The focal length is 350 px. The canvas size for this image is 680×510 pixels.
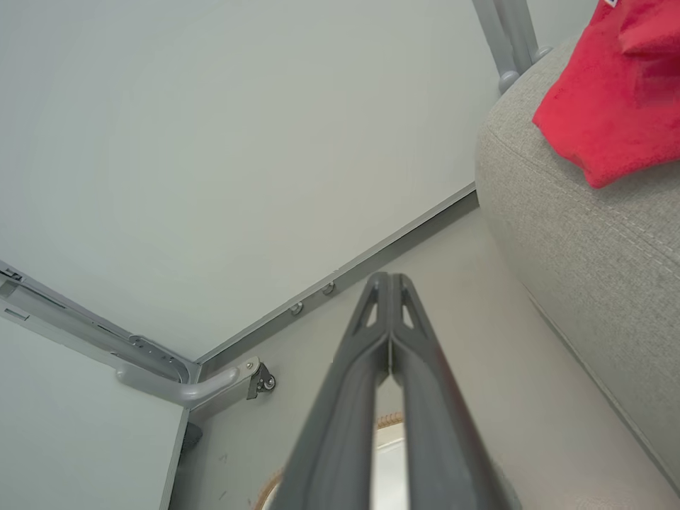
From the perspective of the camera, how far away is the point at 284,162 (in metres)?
0.631

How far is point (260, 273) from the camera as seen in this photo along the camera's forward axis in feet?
2.532

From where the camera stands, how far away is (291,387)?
0.756 metres

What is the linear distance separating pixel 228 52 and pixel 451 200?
47.3cm

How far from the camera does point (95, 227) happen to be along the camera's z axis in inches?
26.46

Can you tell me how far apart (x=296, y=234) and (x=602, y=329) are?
1.892 ft

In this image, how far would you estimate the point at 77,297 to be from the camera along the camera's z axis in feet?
2.493

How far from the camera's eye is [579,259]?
0.223 meters

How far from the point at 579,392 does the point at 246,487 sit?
0.602 m

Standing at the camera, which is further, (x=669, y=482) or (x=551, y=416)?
(x=551, y=416)

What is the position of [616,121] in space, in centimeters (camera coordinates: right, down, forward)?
(15.5, -7.5, 17.7)

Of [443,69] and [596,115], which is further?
[443,69]

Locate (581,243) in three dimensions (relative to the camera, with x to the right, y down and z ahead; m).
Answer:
(0.165, -0.008, 0.220)

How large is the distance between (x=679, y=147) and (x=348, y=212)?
574mm

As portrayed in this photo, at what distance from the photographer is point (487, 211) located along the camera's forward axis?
376 millimetres

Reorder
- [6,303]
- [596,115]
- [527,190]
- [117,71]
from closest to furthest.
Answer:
[596,115] → [527,190] → [117,71] → [6,303]

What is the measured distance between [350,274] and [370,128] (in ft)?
1.271

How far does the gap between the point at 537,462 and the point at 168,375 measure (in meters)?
0.787

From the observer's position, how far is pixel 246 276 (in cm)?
77.5

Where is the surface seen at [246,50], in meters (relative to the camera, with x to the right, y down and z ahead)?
(-0.136, -0.301, 0.524)

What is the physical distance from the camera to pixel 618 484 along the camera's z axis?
1.104ft

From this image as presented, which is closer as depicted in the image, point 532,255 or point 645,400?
point 645,400

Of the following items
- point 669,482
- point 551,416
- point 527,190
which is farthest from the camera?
point 551,416
